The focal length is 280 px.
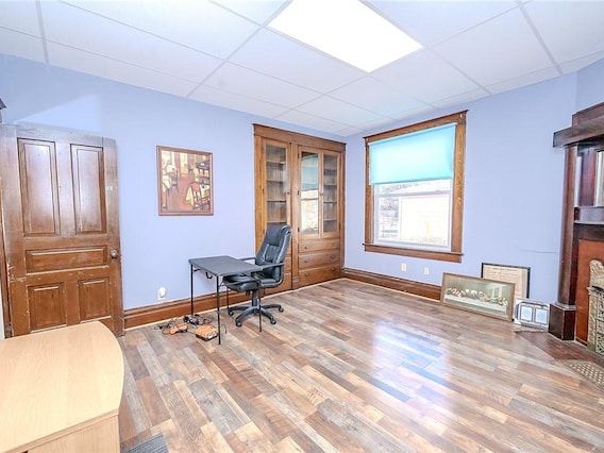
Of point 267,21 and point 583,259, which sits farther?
point 583,259

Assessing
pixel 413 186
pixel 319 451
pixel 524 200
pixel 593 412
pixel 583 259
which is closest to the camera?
pixel 319 451

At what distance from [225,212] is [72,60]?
2.00 meters

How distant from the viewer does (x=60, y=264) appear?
2521 mm

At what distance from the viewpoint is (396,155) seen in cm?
420

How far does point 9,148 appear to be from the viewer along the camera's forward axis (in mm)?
2268

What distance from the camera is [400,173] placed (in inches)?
163

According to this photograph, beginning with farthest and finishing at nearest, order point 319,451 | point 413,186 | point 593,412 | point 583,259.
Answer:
point 413,186, point 583,259, point 593,412, point 319,451

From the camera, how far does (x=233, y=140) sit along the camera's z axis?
3657 millimetres

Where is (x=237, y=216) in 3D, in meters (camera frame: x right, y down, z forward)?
(-0.85, -0.13, 3.75)

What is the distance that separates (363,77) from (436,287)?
2775 mm

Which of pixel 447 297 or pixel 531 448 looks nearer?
pixel 531 448

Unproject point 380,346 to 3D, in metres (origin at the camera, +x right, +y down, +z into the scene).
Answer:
(0.71, 1.08, 2.60)

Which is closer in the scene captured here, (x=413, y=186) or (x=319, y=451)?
(x=319, y=451)

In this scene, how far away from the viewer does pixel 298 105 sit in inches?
138

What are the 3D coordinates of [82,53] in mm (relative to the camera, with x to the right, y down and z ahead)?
(-1795, -1414, 2303)

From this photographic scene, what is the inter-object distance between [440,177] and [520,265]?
1348mm

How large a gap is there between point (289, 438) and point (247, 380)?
630mm

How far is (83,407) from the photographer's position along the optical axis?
0.83 metres

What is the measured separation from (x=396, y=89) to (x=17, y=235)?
3.78 metres

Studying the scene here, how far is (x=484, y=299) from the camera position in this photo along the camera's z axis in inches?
132

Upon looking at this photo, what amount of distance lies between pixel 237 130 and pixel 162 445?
3.25 metres

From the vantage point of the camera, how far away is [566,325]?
2.69m
